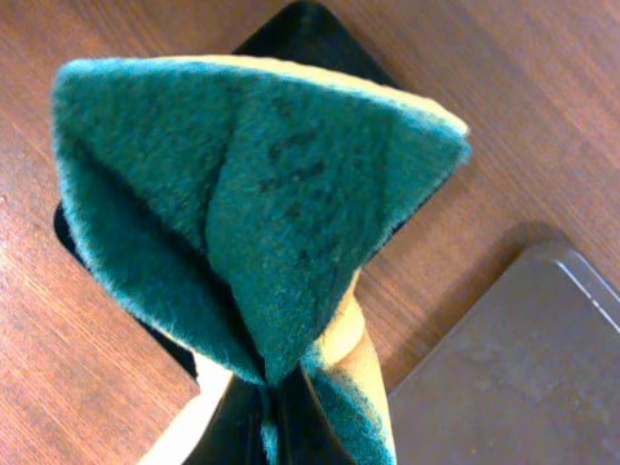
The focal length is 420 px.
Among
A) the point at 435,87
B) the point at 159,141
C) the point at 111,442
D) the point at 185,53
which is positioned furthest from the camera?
the point at 435,87

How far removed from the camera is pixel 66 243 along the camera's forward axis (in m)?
0.307

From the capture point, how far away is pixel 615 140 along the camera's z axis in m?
0.440

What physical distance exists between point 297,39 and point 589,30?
12.02 inches

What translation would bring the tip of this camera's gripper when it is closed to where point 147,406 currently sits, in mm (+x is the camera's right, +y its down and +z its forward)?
(-118, 102, 223)

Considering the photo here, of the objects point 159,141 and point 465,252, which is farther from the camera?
point 465,252

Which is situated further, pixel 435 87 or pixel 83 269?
pixel 435 87

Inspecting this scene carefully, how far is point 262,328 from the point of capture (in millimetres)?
74

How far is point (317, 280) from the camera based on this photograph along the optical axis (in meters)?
0.073

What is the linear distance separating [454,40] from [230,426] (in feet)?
1.422

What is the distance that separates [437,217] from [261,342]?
338mm

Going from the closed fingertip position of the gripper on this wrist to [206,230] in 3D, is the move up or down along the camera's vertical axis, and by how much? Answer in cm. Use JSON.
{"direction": "up", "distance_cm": 3.4}

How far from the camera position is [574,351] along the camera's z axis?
40.5 centimetres

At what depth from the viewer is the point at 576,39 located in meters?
0.441

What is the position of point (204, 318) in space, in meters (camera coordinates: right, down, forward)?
(-0.019, 0.015, 0.072)

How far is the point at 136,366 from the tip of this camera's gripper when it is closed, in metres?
0.267

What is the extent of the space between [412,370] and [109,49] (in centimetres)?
37.3

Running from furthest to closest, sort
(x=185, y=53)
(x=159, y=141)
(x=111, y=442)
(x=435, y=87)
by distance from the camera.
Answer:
(x=435, y=87) > (x=185, y=53) > (x=111, y=442) > (x=159, y=141)

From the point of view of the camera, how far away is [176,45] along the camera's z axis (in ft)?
1.140

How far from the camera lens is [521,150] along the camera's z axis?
415 mm

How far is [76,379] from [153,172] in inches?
12.20

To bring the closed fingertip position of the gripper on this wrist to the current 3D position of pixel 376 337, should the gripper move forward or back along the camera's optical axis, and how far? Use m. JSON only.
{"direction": "forward", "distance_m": 0.270}

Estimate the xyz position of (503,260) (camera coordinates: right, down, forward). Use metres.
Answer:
(0.176, 0.026, 0.399)

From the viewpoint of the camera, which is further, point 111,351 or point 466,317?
point 466,317

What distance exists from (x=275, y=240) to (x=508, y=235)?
381mm

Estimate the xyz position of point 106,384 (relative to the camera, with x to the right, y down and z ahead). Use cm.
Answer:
(-15.8, 11.8, 31.2)

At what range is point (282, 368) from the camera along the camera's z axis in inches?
2.97
